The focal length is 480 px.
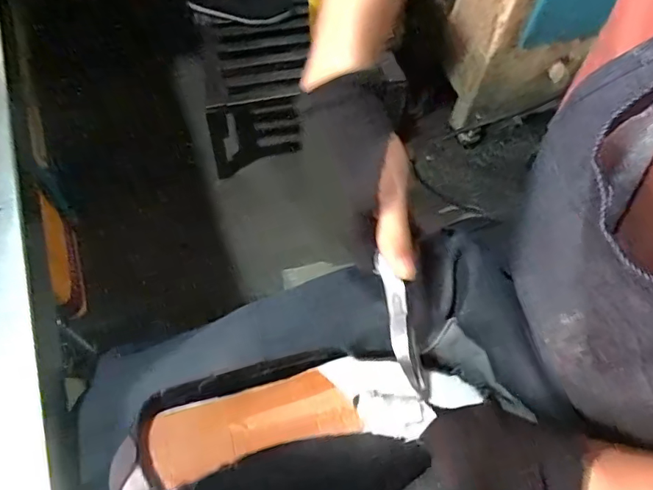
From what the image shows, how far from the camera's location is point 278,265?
1.449m

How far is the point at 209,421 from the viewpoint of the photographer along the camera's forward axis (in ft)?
0.989

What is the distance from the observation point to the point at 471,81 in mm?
1219

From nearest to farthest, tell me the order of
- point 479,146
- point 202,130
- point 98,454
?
point 98,454 < point 202,130 < point 479,146

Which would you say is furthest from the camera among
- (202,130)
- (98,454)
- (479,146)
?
(479,146)

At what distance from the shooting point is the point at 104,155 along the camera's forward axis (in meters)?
1.064

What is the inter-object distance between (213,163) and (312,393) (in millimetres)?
990

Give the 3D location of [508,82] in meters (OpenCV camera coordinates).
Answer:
(0.453, -0.405, 1.202)

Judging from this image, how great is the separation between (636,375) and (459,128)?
112.4 cm

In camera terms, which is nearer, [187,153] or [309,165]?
[187,153]

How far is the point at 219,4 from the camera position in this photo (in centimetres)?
121.2

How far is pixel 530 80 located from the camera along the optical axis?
1.218m

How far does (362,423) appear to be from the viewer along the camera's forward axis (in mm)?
311

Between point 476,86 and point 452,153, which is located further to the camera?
point 452,153

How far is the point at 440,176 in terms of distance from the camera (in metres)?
1.367

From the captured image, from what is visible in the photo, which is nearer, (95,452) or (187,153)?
(95,452)

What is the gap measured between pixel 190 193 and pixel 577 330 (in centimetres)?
106.7

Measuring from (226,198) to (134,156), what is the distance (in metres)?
0.266

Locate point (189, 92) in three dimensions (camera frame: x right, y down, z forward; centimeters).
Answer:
(-31.0, -34.5, 109.1)

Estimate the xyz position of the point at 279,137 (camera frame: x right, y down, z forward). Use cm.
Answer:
(-12.8, -29.0, 130.1)

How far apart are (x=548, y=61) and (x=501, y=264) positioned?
99.0cm

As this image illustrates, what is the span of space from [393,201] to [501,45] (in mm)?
967

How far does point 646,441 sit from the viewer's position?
307 mm
